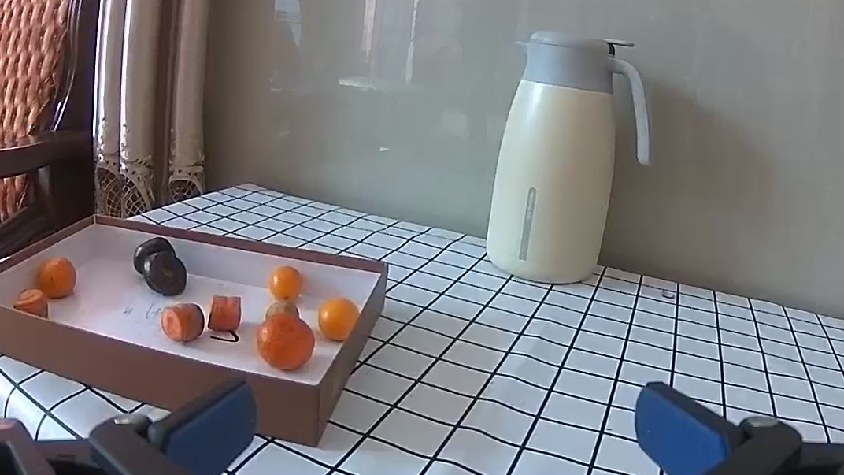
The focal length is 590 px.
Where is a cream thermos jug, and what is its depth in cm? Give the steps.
Pixel: (553, 176)
Opposite edges: (551, 284), (596, 38)
Size in pixels = √((596 - 551)² + (284 - 38)²) = 250 px
Actual size ≈ 27.5 cm
Distance = focal length × actual size / size in pixels = 590 × 27.5 / 250 = 64.9 cm
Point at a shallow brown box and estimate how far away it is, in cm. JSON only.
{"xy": [146, 350], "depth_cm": 33.9}
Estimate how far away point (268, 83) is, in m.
0.884
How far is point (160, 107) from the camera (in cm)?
85.1
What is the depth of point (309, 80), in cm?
85.4
